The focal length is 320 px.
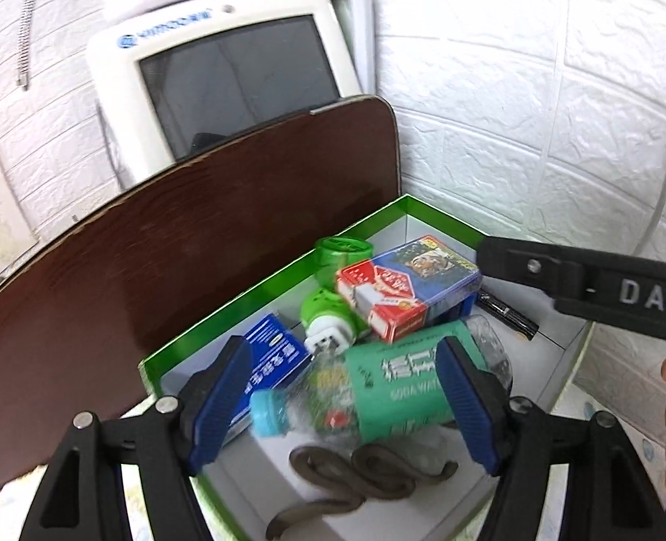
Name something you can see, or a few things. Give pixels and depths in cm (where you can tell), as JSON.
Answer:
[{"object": "green soda-water label", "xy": [399, 387]}, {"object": "green-rimmed white cardboard box", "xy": [275, 291], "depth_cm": 24.5}]

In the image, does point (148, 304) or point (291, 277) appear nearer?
point (148, 304)

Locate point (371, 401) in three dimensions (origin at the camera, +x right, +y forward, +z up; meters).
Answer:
(0.020, 0.157, -0.070)

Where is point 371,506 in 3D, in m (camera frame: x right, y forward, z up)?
(0.023, 0.169, -0.160)

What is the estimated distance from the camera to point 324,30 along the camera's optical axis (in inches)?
9.00

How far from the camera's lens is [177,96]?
18.2 cm

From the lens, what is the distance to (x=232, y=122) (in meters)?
0.214

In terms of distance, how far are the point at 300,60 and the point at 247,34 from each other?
55 millimetres

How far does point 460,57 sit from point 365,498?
328 mm

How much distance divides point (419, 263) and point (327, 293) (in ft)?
0.244

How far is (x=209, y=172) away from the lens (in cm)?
18.1

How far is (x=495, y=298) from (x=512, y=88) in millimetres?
184

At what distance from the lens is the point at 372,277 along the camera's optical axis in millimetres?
204

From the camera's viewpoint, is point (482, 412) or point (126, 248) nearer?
point (482, 412)

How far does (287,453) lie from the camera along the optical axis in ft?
0.668

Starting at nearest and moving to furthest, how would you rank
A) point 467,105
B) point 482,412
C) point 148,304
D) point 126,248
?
1. point 482,412
2. point 126,248
3. point 148,304
4. point 467,105

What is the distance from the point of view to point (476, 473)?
0.174 meters

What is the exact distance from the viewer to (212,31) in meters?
0.175
